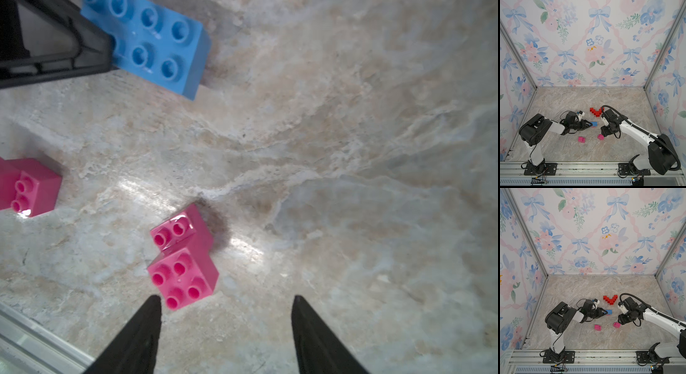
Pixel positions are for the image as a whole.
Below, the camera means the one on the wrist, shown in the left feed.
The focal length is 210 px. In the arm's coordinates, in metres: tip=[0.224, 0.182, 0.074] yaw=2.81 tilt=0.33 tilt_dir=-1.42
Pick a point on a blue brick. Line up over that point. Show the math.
Blue brick: pixel (155, 42)
Where the gripper would land: (244, 244)
Gap right in the image ≈ -0.042 m
Gap up in the image ≈ 0.112 m
Image right, in the arm's axes = (cos(yaw), sin(yaw)) = (cos(2.81), sin(2.81)) = (-0.946, 0.326)
Image up, in the arm's axes = (-sin(yaw), cos(yaw)) = (-0.326, -0.946)
Move = gap right * image right + gap up * image up = -0.042 * (-0.946, 0.326) + 0.112 * (-0.326, -0.946) = (0.003, -0.120) m
Target = tip + move = (0.224, 0.182) + (0.003, -0.120) = (0.227, 0.062) m
Distance to move = sqrt(0.003^2 + (-0.120)^2) = 0.120 m
Lined up already (within 0.02 m)? 0.120 >= 0.02, so no
